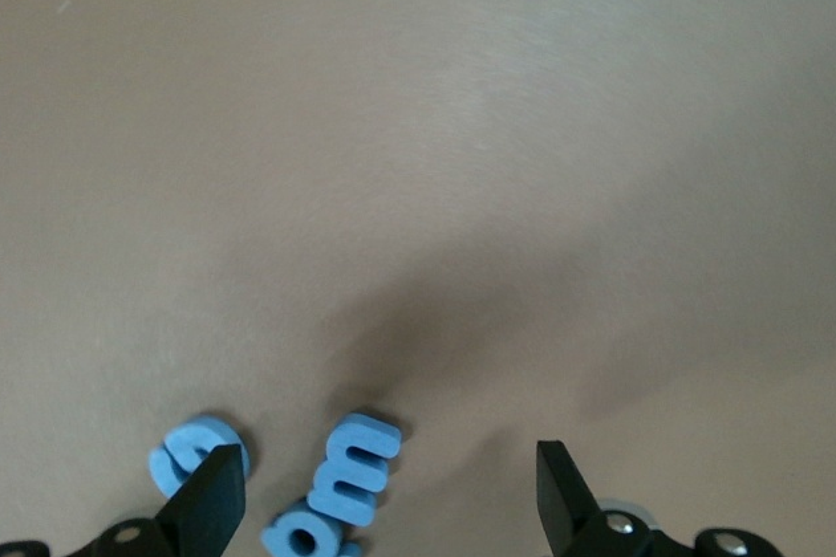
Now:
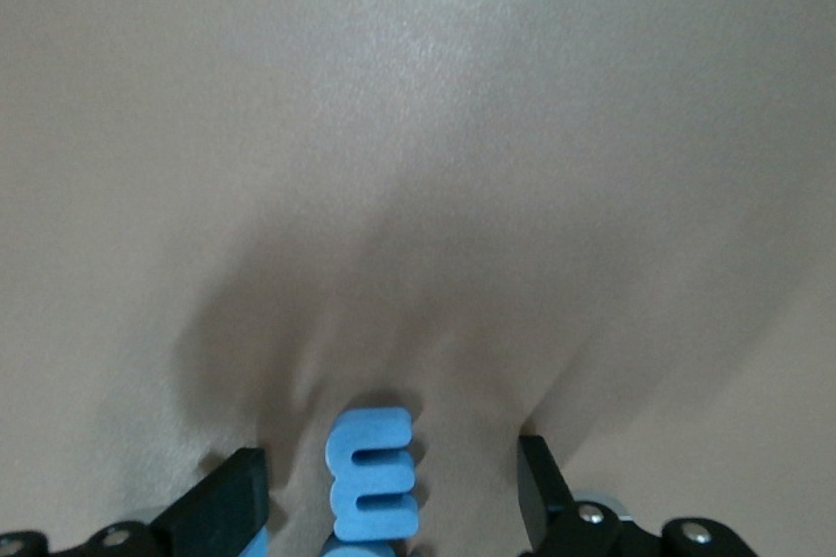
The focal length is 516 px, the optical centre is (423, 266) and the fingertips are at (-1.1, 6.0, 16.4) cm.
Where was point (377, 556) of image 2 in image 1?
[330, 530]
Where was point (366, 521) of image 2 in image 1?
[334, 501]
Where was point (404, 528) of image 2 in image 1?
[360, 518]
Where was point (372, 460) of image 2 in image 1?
[359, 458]
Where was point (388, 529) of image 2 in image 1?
[347, 514]
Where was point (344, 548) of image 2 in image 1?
[308, 513]
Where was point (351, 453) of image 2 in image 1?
[347, 446]
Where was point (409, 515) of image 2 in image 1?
[367, 510]
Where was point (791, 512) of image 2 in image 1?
out of view
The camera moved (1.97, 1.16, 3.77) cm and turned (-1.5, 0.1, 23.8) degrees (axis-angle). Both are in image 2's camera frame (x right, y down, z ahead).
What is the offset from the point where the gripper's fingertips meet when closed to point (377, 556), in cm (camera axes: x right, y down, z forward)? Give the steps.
Match in image 1: (330, 530)
Lens distortion: small
Corrected for the turn = (330, 530) rotated by (1.5, -0.1, -23.8) degrees = (441, 529)
Disparity in x = 441 - 377 = 64 px
Pixels from centre = 441 - 423 = 18 px
Depth = (focal length * move right - pixels from centre * move ahead) / disparity = (516 * 1.97 - 18 * 3.77) / 64 = (1016.52 - 67.86) / 64 = 948.66 / 64 = 14.8 cm
Right of the camera = (x - centre x) * depth / focal length = (377 - 423) * 14.8 / 516 = -1.3 cm
Down from the camera = (y - centre y) * depth / focal length = (556 - 266) * 14.8 / 516 = 8.3 cm
Offset = (right, down, depth) - fingertips = (-1.3, 8.3, 14.8) - (-1.1, 6.0, 16.4) = (-0.2, 2.3, -1.6) cm
Would the fingertips close on that exact spot? no
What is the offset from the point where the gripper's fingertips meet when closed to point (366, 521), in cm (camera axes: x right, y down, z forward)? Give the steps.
Match in image 1: (334, 501)
Lens distortion: small
Corrected for the turn = (334, 501) rotated by (1.5, -0.1, -23.8) degrees = (433, 501)
Disparity in x = 433 - 366 = 67 px
Pixels from centre = 433 - 423 = 10 px
Depth = (focal length * move right - pixels from centre * move ahead) / disparity = (516 * 1.97 - 10 * 3.77) / 67 = (1016.52 - 37.7) / 67 = 978.82 / 67 = 14.6 cm
Right of the camera = (x - centre x) * depth / focal length = (366 - 423) * 14.6 / 516 = -1.6 cm
Down from the camera = (y - centre y) * depth / focal length = (521 - 266) * 14.6 / 516 = 7.2 cm
Offset = (right, down, depth) - fingertips = (-1.6, 7.2, 14.6) - (-1.1, 6.0, 16.4) = (-0.5, 1.2, -1.8) cm
Would the fingertips close on that exact spot? maybe
